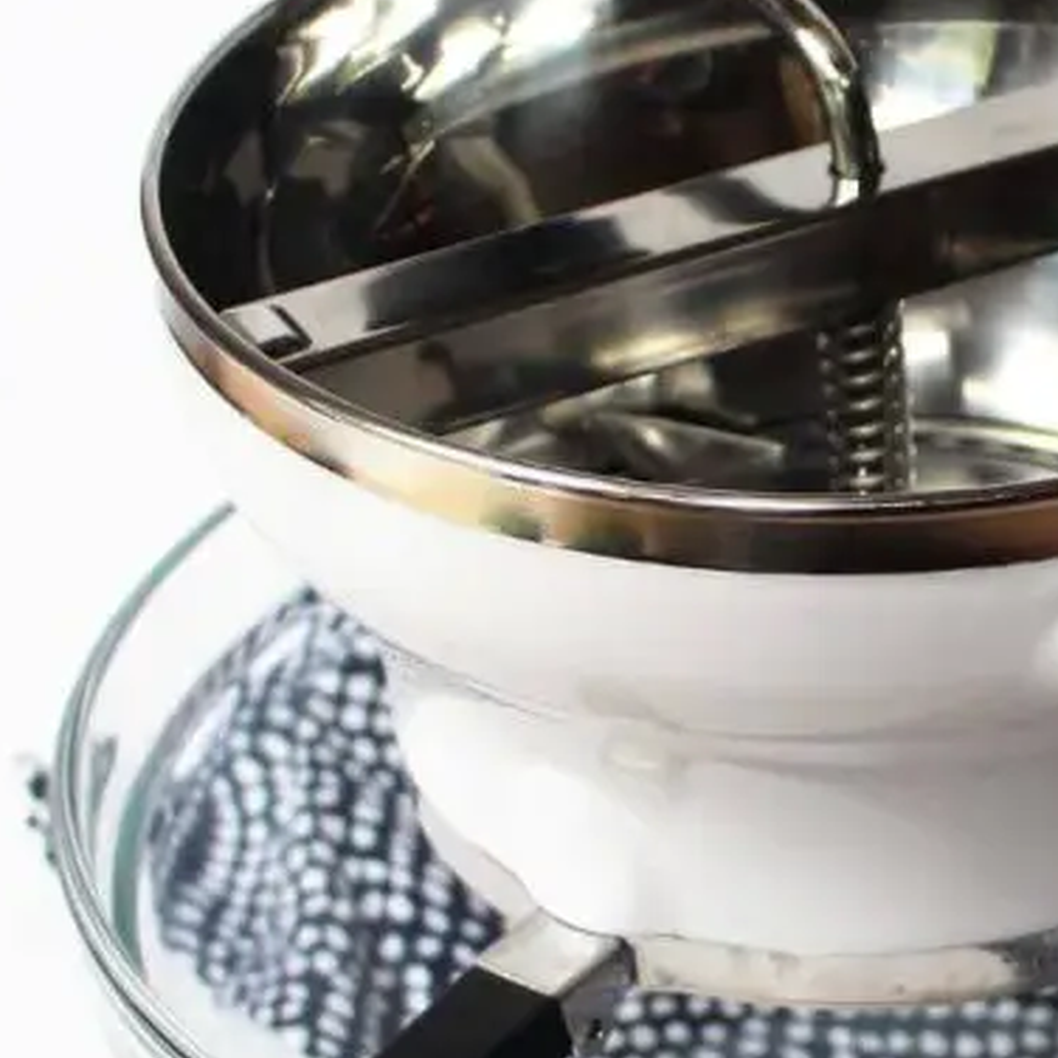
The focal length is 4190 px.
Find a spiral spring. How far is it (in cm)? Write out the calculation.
Pixel: (865, 403)
Endpoints: (859, 322), (873, 493)
Span in the image = sqrt((873 - 859)^2 + (493 - 322)^2) = 172 px
Actual span: about 2.9 cm
Distance from the camera = focal length * actual span / span in the image = 4190 * 2.9 / 172 = 70.6 cm
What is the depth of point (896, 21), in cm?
75.7
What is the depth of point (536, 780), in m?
0.644
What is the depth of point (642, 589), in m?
0.571
